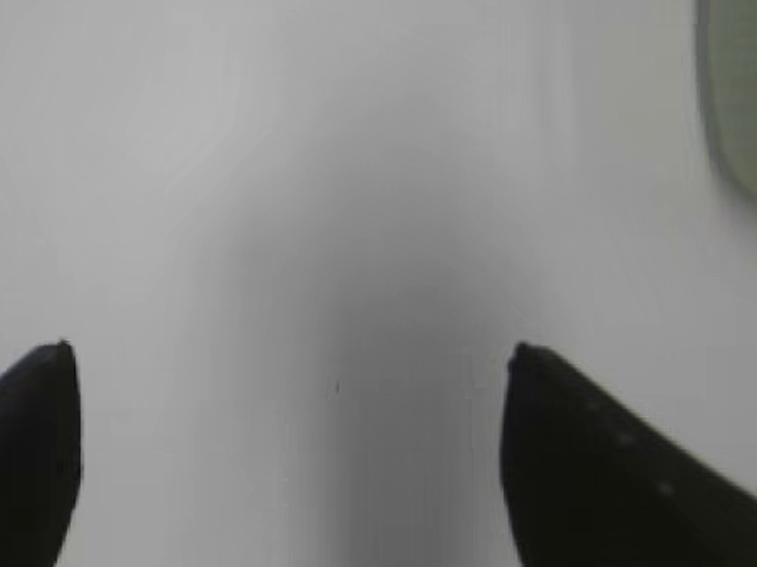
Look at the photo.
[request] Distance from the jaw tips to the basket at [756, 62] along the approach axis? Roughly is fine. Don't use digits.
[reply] Twenty-two centimetres.
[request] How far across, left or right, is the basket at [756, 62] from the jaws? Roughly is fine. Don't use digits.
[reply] Right by eighteen centimetres.
